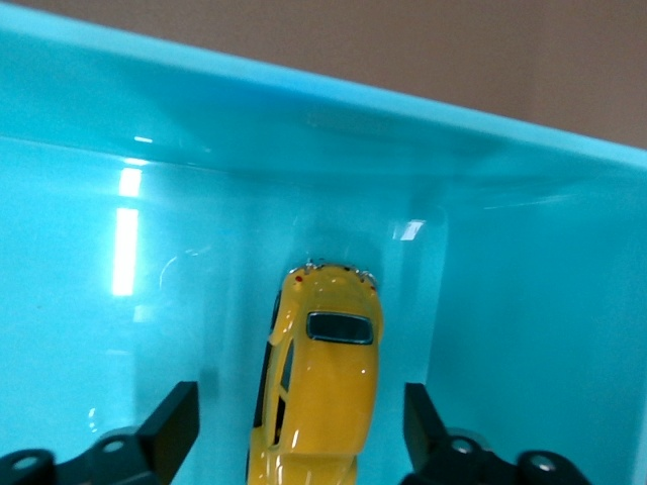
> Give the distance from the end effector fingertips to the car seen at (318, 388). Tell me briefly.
The car seen at (318, 388) lies roughly 2.2 cm from the fingertips.
